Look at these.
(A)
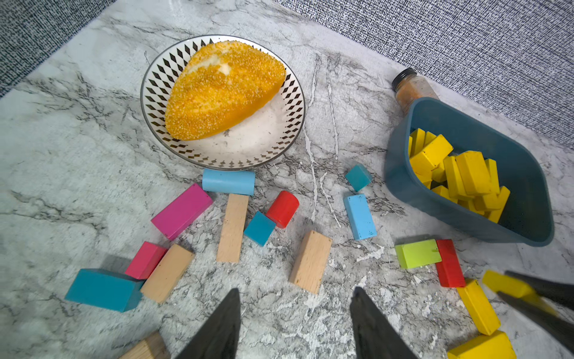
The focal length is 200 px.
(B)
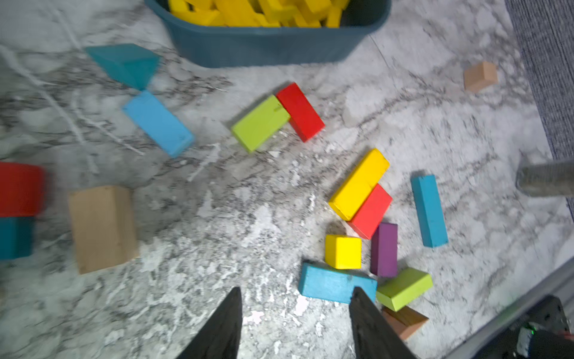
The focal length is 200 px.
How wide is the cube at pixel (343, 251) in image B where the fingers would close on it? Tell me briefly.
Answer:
roughly 3.7 cm
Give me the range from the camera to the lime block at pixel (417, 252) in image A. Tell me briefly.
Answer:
27.3 cm.
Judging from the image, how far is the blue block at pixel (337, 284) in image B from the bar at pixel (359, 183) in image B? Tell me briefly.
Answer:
About 10.7 cm apart.
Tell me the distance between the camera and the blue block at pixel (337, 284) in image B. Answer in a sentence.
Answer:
Its depth is about 21.4 cm.
